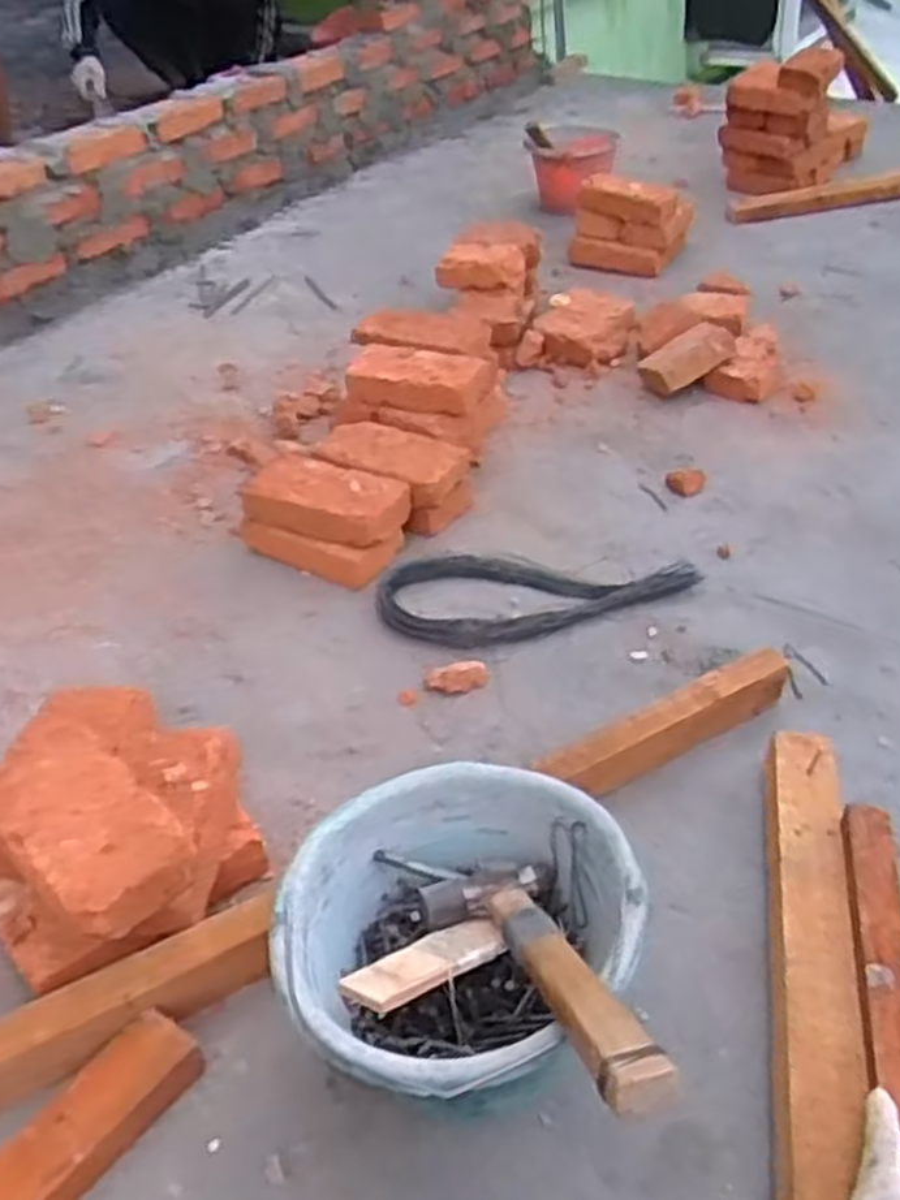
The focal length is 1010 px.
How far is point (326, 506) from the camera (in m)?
1.304
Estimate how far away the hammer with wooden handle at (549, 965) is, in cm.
69.6
